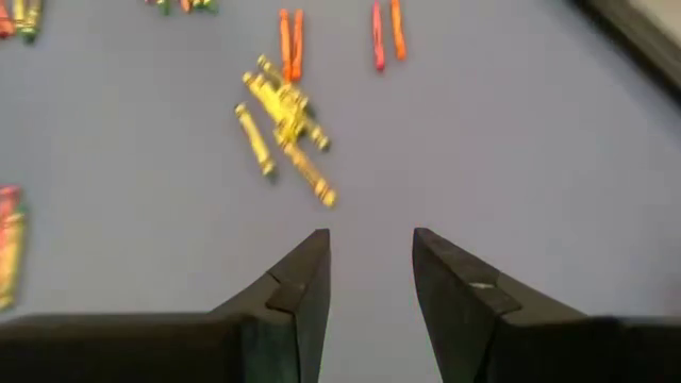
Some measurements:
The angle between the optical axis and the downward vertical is 21°.
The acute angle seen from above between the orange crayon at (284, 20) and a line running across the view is 84°.
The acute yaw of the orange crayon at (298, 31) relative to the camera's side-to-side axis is 88°.
